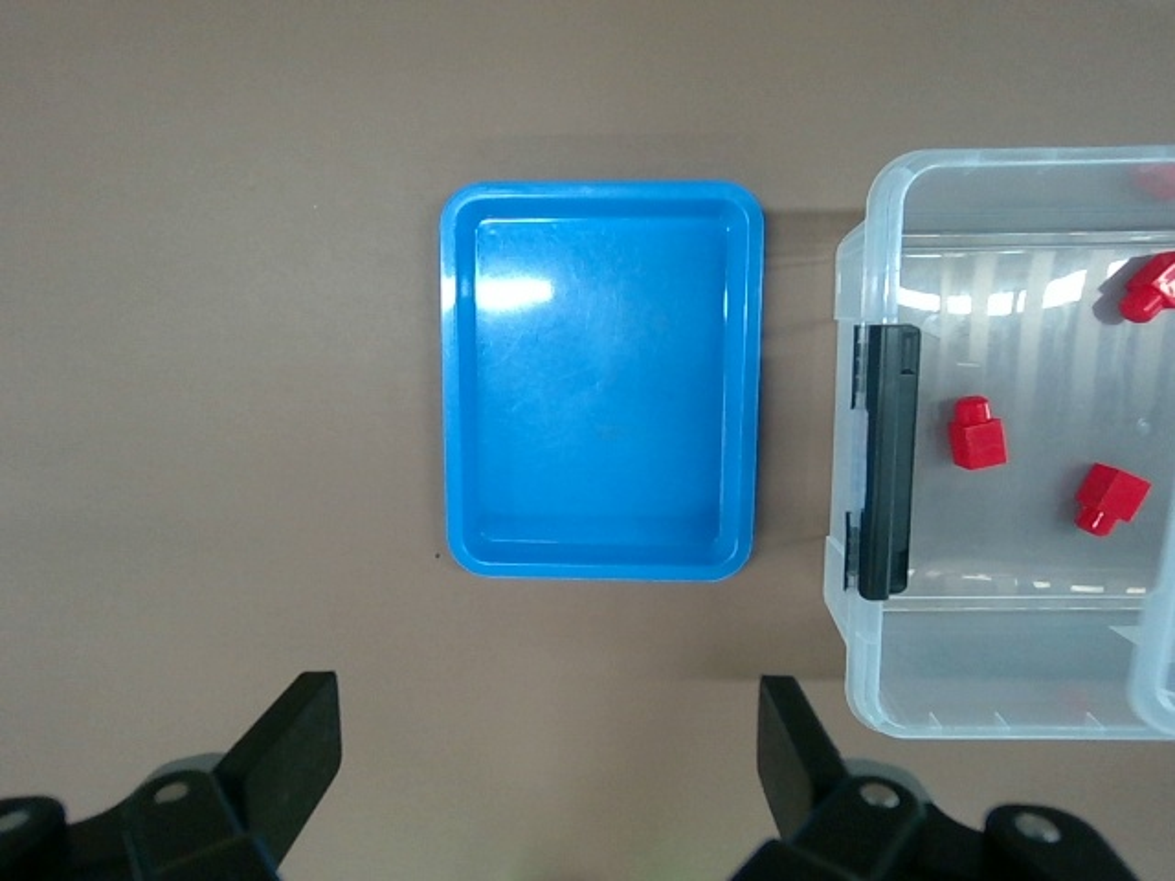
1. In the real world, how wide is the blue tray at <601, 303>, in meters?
0.267 m.
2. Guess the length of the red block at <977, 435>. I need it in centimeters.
5.8 cm.
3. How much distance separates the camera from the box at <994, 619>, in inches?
24.9 in.
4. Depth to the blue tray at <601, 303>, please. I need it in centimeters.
61.7 cm.
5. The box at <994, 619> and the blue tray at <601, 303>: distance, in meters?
0.450 m.
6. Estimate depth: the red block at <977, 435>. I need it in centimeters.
58.0 cm.
